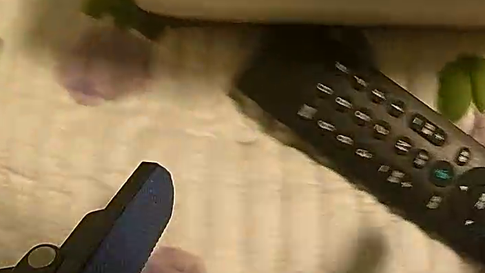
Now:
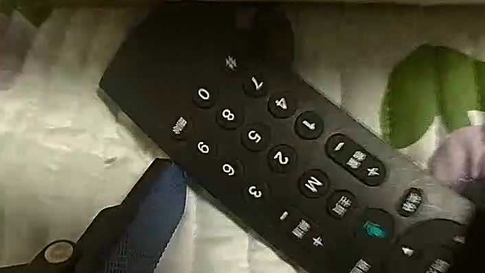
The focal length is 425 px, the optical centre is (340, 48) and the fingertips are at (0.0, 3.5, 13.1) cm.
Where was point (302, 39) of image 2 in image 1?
[377, 50]
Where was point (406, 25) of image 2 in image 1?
[448, 41]
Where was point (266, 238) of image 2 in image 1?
[368, 186]
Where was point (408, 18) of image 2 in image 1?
[448, 36]
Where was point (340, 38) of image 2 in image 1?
[404, 50]
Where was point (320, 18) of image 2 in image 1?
[389, 36]
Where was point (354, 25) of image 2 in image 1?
[413, 41]
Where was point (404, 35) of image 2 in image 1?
[447, 48]
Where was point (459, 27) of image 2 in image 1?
[483, 42]
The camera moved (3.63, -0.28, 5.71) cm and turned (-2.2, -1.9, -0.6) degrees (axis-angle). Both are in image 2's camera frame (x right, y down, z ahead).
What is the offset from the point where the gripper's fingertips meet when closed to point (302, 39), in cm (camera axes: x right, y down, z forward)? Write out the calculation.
Match in image 1: (377, 50)
Lens distortion: small
Without the rotation = (377, 50) rotated by (2.2, 1.9, 0.6) degrees = (391, 34)
Parallax in x = 391 - 302 = 89 px
Pixels from centre = 391 - 340 = 51 px
Depth = (focal length * move right - pixels from centre * move ahead) / parallax = (425 * 3.63 - 51 * 5.71) / 89 = (1542.75 - 291.21) / 89 = 1251.54 / 89 = 14.1 cm
Right of the camera = (x - centre x) * depth / focal length = (302 - 340) * 14.1 / 425 = -1.3 cm
Down from the camera = (y - centre y) * depth / focal length = (39 - 48) * 14.1 / 425 = -0.3 cm
Offset = (right, down, depth) - fingertips = (-1.3, -0.3, 14.1) - (0.0, 3.5, 13.1) = (-1.3, -3.8, 1.0) cm
Between the fingers? no
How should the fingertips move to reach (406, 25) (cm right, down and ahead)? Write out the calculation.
Match in image 1: (448, 41)
Lens distortion: small
Without the rotation = (448, 41) rotated by (2.2, 1.9, 0.6) degrees = (463, 26)
Parallax in x = 463 - 406 = 57 px
Pixels from centre = 463 - 340 = 123 px
Depth = (focal length * move right - pixels from centre * move ahead) / parallax = (425 * 3.63 - 123 * 5.71) / 57 = (1542.75 - 702.33) / 57 = 840.42 / 57 = 14.7 cm
Right of the camera = (x - centre x) * depth / focal length = (406 - 340) * 14.7 / 425 = 2.3 cm
Down from the camera = (y - centre y) * depth / focal length = (25 - 48) * 14.7 / 425 = -0.8 cm
Offset = (right, down, depth) - fingertips = (2.3, -0.8, 14.7) - (0.0, 3.5, 13.1) = (2.3, -4.3, 1.6) cm
Between the fingers? no
